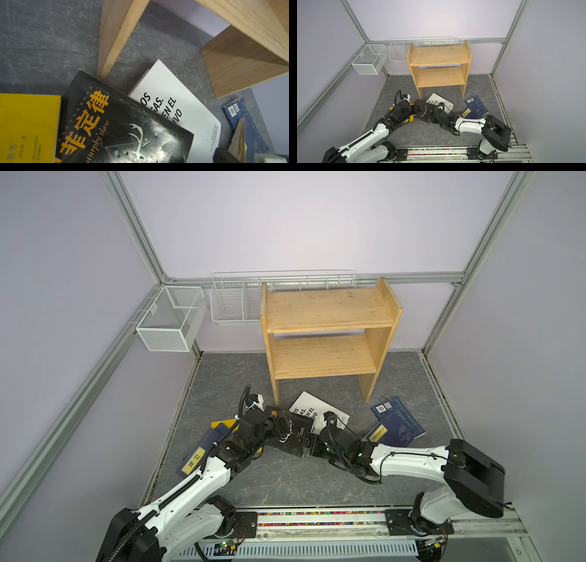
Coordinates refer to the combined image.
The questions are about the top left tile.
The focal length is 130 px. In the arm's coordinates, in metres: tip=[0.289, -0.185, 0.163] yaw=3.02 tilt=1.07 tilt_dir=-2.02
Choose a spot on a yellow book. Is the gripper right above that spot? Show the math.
Yellow book: at (6, 144)
Going straight down, the gripper lands at: (103, 159)
Gap right in the image: about -0.112 m
Gap up in the image: about 0.015 m
Image right, in the arm's axes = (cos(yaw), sin(yaw)) = (cos(3.02), sin(3.02)) = (-0.993, 0.121)
Image up, in the arm's axes = (-sin(yaw), cos(yaw)) = (-0.121, -0.993)
Move = gap right * image right + gap up * image up = -0.112 * (-0.993, 0.121) + 0.015 * (-0.121, -0.993) = (0.109, -0.028) m
Goal = tip + move = (0.289, -0.185) + (0.109, -0.028) = (0.398, -0.213) m
Distance to move = sqrt(0.109^2 + (-0.028)^2) = 0.113 m
Lined up (within 0.02 m)? 0.113 >= 0.02, so no
